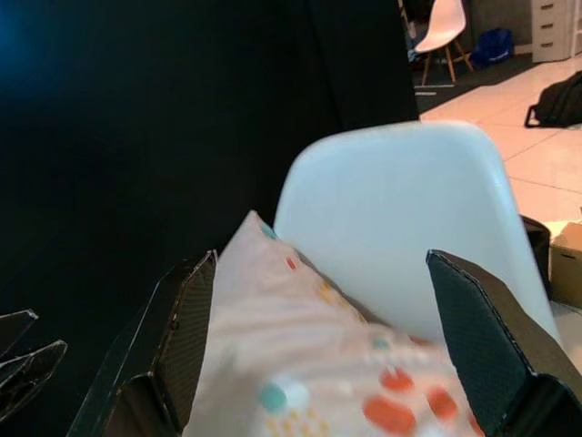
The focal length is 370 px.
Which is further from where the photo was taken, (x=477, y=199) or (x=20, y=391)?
(x=477, y=199)

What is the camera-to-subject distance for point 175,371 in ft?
0.249

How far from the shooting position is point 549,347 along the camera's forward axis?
0.232 feet

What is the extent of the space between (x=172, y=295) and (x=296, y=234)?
15.98 inches

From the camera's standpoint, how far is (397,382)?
28.2 centimetres

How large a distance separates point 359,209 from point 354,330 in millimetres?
141

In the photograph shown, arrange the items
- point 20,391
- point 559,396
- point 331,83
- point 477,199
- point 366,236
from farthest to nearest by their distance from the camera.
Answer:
point 331,83 > point 366,236 > point 477,199 > point 20,391 > point 559,396

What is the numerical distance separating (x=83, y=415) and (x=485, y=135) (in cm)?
37.7

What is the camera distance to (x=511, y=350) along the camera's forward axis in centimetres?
7.2

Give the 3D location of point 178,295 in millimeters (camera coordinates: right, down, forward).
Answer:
(-26, 19, 84)

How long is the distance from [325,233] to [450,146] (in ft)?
0.591

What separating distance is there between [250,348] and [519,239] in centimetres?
26.3

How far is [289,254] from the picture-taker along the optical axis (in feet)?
1.545

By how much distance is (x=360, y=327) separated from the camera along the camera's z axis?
1.134 feet

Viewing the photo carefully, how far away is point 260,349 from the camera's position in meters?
0.346

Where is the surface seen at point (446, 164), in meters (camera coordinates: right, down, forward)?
(0.145, -0.046, 0.346)

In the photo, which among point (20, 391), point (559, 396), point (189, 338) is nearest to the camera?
point (559, 396)

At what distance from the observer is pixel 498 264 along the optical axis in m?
0.321

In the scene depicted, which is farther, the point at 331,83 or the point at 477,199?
the point at 331,83

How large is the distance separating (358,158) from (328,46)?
8.76 inches

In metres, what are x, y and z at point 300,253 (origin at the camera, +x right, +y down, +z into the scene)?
(0.012, 0.052, 0.483)

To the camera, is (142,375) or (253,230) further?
(253,230)

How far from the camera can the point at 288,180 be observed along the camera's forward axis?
1.630ft
